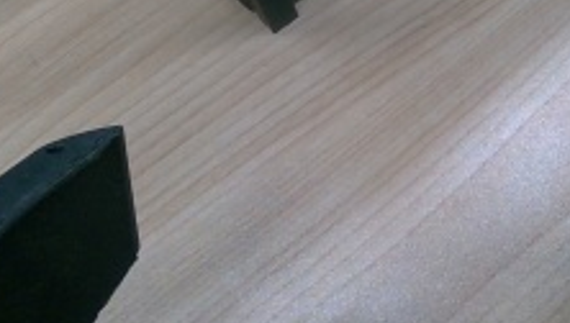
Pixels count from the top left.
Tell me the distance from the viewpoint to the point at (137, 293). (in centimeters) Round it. Roughly 20 centimeters from the viewpoint.
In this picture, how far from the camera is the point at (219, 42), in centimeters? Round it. Roughly 26 centimeters.
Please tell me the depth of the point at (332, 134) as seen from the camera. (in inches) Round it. Around 8 inches.
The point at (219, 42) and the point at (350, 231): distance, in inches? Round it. Best guess: 5 inches.
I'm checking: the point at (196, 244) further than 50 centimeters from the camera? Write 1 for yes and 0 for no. 0
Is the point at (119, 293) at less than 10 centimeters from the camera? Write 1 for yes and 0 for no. 0
